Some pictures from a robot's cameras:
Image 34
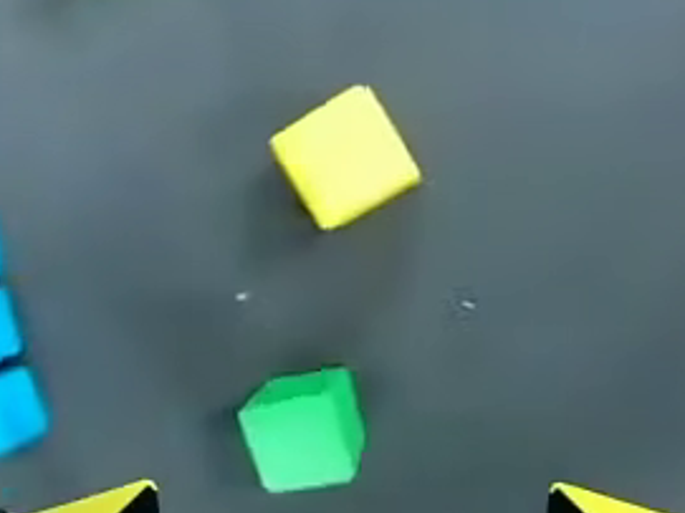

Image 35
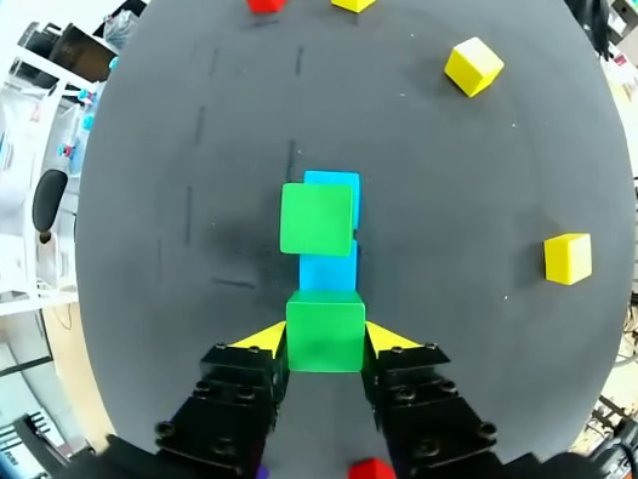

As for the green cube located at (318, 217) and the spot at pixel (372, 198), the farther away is the spot at pixel (372, 198).
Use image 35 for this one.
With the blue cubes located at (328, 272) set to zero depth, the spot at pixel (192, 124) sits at 1.9 inches.
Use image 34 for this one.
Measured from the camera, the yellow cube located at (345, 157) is 5.6 inches away.
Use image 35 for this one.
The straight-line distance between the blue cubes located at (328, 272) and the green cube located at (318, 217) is 1.6 inches.
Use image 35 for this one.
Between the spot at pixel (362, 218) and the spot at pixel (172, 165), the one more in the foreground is the spot at pixel (362, 218).
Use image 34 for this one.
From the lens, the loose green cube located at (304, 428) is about 5.9 inches away.
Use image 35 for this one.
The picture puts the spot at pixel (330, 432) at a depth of 6.4 inches.
